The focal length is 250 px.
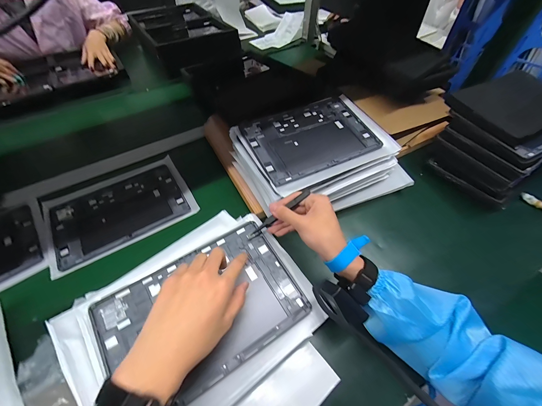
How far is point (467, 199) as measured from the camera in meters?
0.55

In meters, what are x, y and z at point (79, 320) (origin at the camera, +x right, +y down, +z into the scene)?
(-0.247, 0.151, 0.321)

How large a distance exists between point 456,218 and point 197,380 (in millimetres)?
587

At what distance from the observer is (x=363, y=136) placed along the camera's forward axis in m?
0.53

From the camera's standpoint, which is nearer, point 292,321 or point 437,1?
point 292,321

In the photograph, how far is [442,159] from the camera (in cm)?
57.1

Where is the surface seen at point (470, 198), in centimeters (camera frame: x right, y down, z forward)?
(43.7, -0.9, 54.6)

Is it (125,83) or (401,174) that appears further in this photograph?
(125,83)

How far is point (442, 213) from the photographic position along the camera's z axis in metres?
0.56

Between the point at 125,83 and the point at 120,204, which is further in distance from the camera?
the point at 125,83

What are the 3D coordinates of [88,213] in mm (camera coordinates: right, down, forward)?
(-390, 23, 533)

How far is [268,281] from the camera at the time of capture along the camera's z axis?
0.37 metres

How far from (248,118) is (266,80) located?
0.20m

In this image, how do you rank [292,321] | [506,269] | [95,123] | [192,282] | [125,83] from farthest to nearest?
[95,123] → [125,83] → [506,269] → [292,321] → [192,282]

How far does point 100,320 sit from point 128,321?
36 millimetres

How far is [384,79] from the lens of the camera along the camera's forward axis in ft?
1.96

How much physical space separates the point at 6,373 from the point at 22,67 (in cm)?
107.9

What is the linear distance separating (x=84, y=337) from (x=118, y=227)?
0.817 feet

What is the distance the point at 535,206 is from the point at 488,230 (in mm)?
128

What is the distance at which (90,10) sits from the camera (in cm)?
95.6

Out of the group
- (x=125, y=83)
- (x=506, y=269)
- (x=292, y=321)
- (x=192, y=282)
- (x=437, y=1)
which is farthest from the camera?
(x=437, y=1)

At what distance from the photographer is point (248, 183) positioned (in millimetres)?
518

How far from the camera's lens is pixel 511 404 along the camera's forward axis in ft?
0.83
